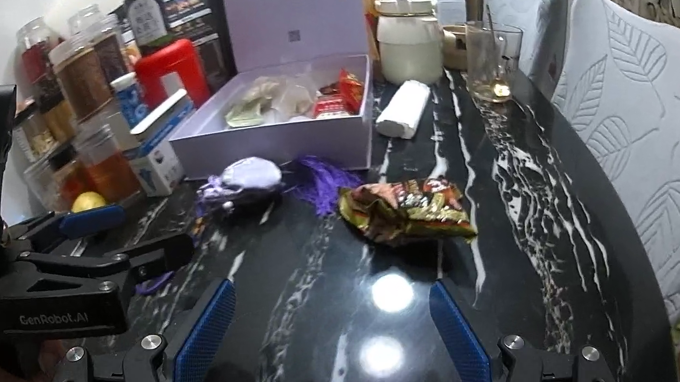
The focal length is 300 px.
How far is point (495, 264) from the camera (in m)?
0.185
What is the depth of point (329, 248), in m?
0.223
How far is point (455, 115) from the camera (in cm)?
34.6
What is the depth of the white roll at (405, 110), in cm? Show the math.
True size ≈ 4.4 cm
Edge pixels: (388, 103), (422, 117)
Apparent size = √((422 − 388)² + (117 − 103)²) = 37 px
Distance = focal length × true size ÷ apparent size = 300 × 4.4 ÷ 37 = 35.7 cm
